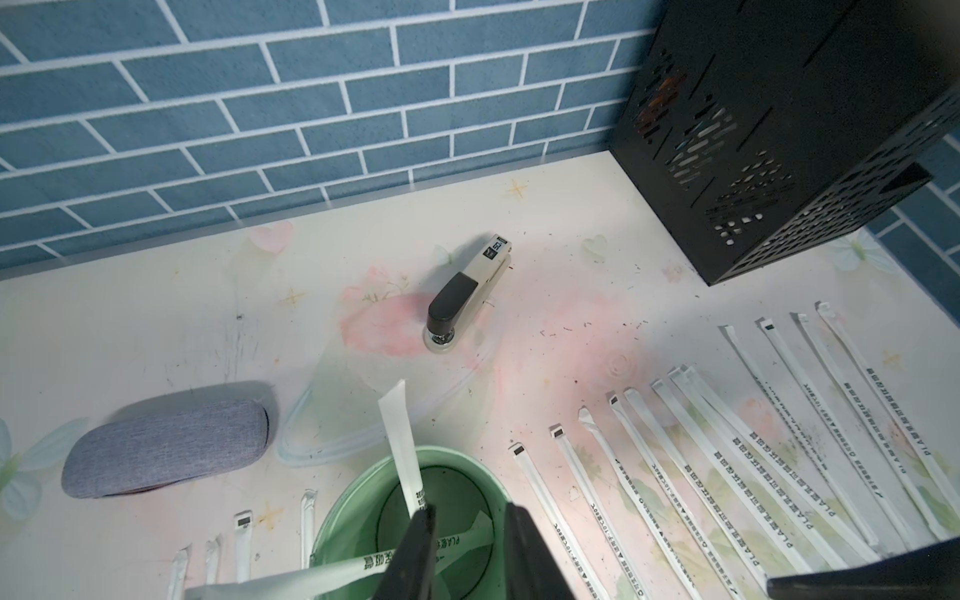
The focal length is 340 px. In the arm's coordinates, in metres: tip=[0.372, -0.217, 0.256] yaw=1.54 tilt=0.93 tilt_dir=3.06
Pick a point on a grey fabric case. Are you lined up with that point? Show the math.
Grey fabric case: pixel (145, 453)
Where the gripper would land, going straight down: (454, 505)
Gap right in the image ~ -0.266 m
Gap up in the image ~ 0.040 m
Image right, in the arm's axes = (cos(yaw), sin(yaw)) = (cos(1.54), sin(1.54)) = (0.031, 1.000)
Image up, in the arm's axes = (-sin(yaw), cos(yaw)) = (-1.000, 0.031)
Move = gap right * image right + gap up * image up = -0.266 * (0.031, 1.000) + 0.040 * (-1.000, 0.031) = (-0.048, -0.265) m
Target = tip + move = (0.372, -0.217) + (-0.048, -0.265) = (0.324, -0.482) m
Length of the move = sqrt((-0.048)**2 + (-0.265)**2) = 0.269 m
Lined up (within 0.02 m)? 0.269 >= 0.02, so no
